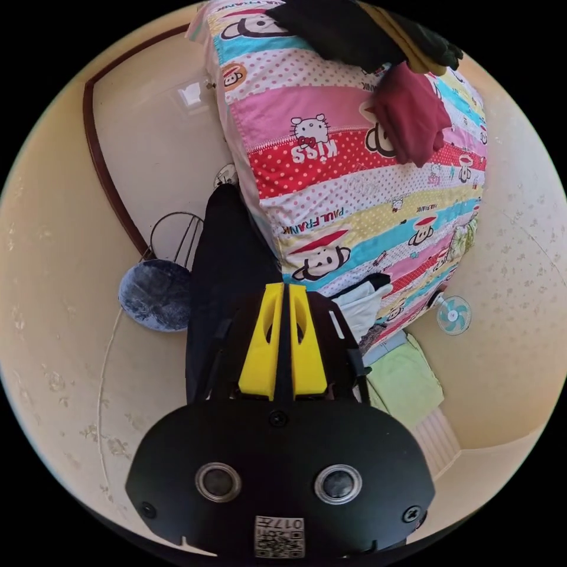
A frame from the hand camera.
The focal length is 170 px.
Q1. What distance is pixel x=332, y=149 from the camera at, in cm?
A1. 29.9

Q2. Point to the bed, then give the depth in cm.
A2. x=354, y=195, 40.1 centimeters

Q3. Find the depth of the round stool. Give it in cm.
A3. 51.7

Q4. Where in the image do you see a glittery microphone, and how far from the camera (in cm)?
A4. not in view

